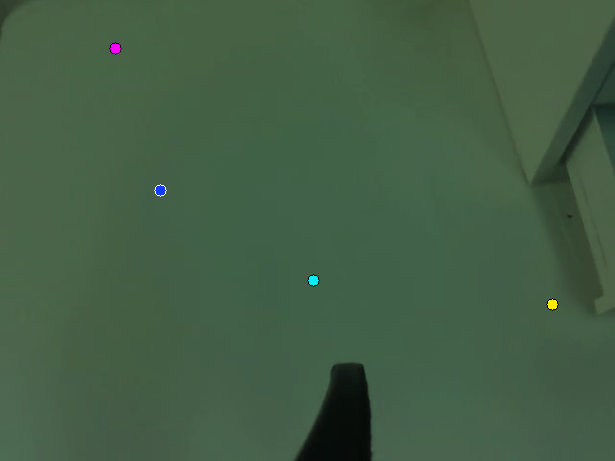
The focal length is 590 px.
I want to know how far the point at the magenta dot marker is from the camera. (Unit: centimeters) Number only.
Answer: 59.2
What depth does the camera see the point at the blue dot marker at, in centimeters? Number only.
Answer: 51.5
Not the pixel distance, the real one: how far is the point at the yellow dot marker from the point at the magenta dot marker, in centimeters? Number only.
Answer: 46.9
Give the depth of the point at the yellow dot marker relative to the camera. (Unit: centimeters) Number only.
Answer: 44.9
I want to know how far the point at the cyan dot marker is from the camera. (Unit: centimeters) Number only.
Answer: 46.9
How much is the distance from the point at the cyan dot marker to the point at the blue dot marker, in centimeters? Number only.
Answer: 16.0
